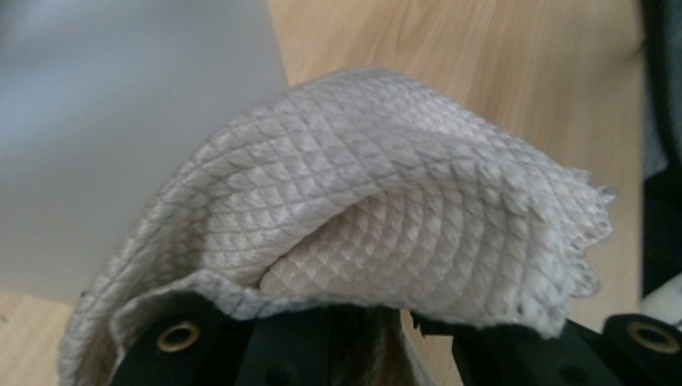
The depth at pixel [496, 57] is 8.1 inches.
From the lens, pixel [224, 325] is about 2.5 inches away.
From where the picture was taken, pixel [45, 295] is about 5.7 inches away.
Between pixel [419, 65] and pixel [213, 354], the one closer to the camera is pixel [213, 354].
Ranking pixel [320, 304] and pixel [439, 20] by depth, the farther comes out as pixel [439, 20].
